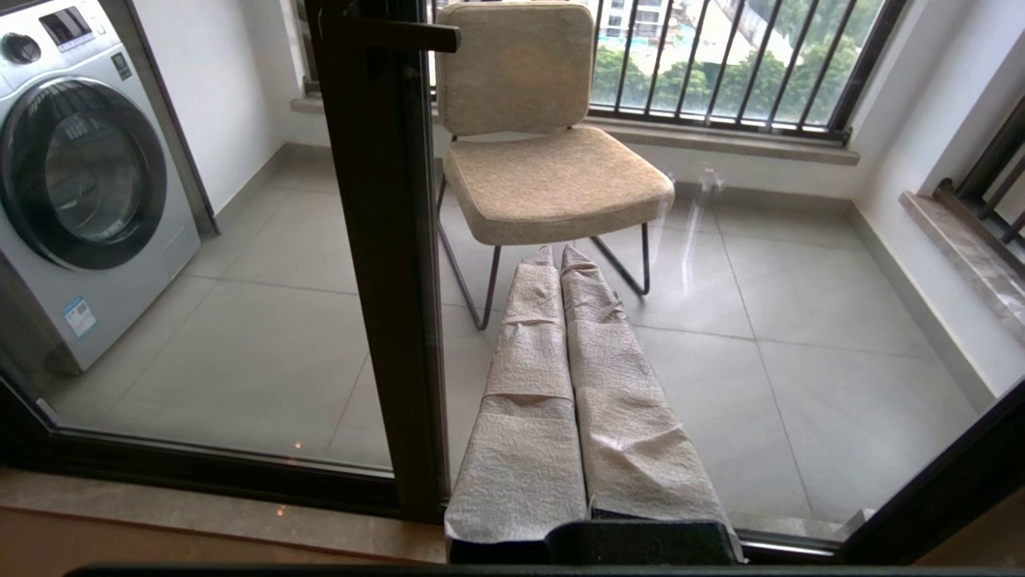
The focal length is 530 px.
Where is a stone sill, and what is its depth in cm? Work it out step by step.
Pixel: (994, 281)
Opposite edges: (959, 273), (989, 248)
Size in pixels = sqrt((989 - 959)^2 + (273 - 248)^2) = 39 px
Physical size: about 11.3 cm
Depth = focal length * physical size / size in pixels = 530 * 11.3 / 39 = 153.6 cm
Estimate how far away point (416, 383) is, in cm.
84.3
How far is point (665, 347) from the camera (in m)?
1.613
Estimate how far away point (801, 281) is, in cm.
185.2
